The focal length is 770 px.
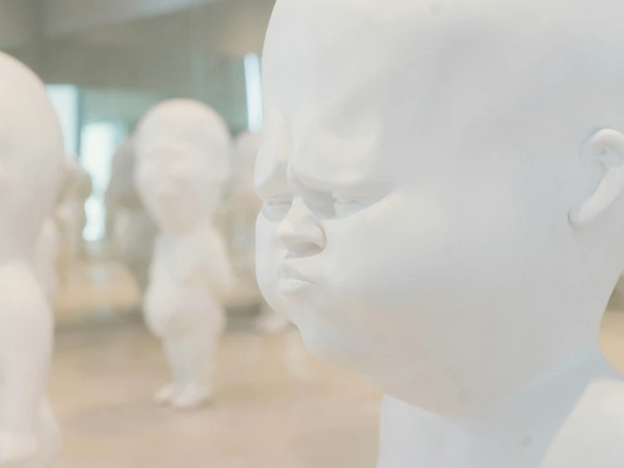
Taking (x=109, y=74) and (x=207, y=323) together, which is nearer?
(x=207, y=323)

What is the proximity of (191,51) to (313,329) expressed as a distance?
318 centimetres

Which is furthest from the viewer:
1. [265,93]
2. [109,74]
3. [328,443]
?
[109,74]

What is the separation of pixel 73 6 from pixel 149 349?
1609 millimetres

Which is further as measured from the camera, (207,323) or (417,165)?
(207,323)

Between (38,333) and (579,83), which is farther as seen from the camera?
(38,333)

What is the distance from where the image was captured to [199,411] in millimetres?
2544

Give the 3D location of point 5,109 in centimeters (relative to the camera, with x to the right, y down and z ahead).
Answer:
(-56, -23, 142)

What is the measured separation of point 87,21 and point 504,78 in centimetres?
318

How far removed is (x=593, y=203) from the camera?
81 cm

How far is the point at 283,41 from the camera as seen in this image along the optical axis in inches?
34.9

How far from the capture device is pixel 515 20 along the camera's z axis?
0.78 metres

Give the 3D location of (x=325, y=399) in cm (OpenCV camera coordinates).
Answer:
(5, 56, 259)

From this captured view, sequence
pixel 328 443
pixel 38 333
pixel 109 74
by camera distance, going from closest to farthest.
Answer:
pixel 38 333, pixel 328 443, pixel 109 74

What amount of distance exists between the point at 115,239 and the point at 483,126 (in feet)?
10.9

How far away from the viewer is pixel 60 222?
3496 millimetres

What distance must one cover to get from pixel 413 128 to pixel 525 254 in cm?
18

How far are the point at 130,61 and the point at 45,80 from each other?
1.40 feet

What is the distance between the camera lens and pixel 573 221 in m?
0.81

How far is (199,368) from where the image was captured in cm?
259

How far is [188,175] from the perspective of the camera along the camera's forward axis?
2450 millimetres

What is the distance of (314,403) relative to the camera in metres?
2.56

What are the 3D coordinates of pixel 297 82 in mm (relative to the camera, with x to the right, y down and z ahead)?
(-17, -170, 859)
